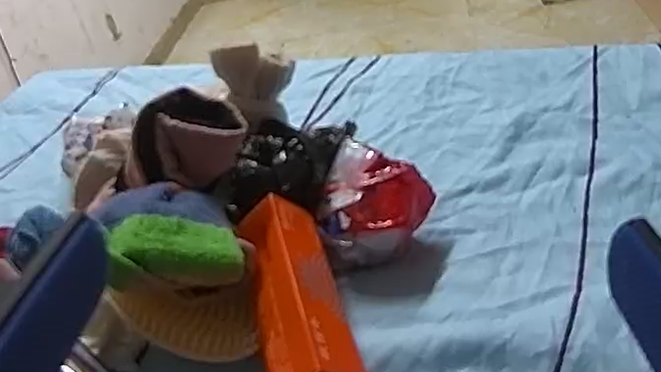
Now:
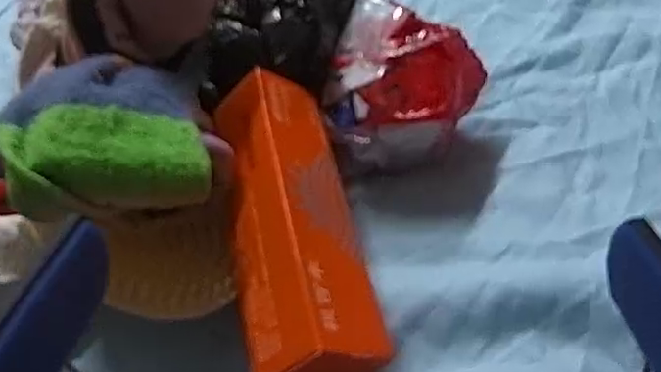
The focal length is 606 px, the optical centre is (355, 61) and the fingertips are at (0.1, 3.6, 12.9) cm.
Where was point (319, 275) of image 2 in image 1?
[317, 325]
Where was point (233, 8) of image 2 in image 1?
[250, 150]
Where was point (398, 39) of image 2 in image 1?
[370, 173]
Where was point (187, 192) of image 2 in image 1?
[227, 274]
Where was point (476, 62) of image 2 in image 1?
[427, 188]
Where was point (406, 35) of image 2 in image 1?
[376, 170]
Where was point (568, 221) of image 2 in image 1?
[495, 295]
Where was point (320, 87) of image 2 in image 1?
[315, 207]
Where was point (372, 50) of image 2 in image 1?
[352, 180]
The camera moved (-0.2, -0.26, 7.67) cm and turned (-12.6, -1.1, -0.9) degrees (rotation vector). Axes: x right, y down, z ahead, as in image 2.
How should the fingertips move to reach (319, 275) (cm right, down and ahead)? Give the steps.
In image 1: (317, 325)
Lens distortion: too large to triangulate
Estimated depth ≈ 13.1 cm
Right of the camera ≈ -0.8 cm
Down from the camera ≈ 4.8 cm
From the fingertips = (right, down, depth) − fingertips = (-0.8, 4.8, 13.1) − (0.1, 3.6, 12.9) = (-0.9, 1.2, 0.2) cm
If I closed now, would that point be between the fingertips? maybe
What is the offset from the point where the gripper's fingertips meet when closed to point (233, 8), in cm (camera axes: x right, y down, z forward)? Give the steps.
In image 1: (250, 150)
Lens distortion: small
Without the rotation = (250, 150) rotated by (12.6, 1.1, 0.9) degrees = (262, 14)
Shift in x = 262 − 233 = 29 px
Pixels from centre = 262 − 355 = -93 px
Depth = (focal length × move right − pixels from centre × move ahead) ÷ shift = (606 × (-0.2) − (-93) × 7.67) ÷ 29 = (-121.2 − (-713.31)) ÷ 29 = 592.11 ÷ 29 = 20.4 cm
Right of the camera = (x − centre x) × depth ÷ focal length = (233 − 355) × 20.4 ÷ 606 = -4.1 cm
Down from the camera = (y − centre y) × depth ÷ focal length = (8 − 61) × 20.4 ÷ 606 = -1.8 cm
From the fingertips = (right, down, depth) − fingertips = (-4.1, -1.8, 20.4) − (0.1, 3.6, 12.9) = (-4.2, -5.4, 7.5) cm
If I closed now, would that point be between the fingertips? no
